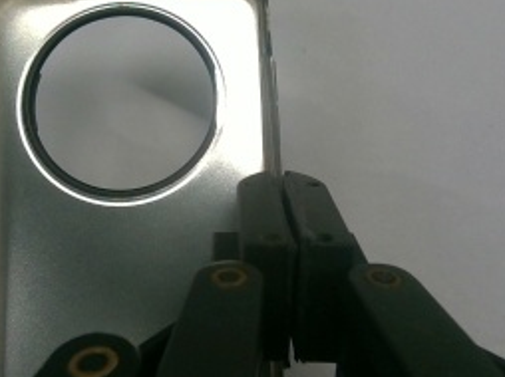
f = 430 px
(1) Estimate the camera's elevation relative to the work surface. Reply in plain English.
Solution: The camera is at 6 inches.
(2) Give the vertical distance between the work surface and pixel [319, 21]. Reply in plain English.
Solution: It's 0 inches up.
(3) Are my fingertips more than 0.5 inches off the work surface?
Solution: Yep
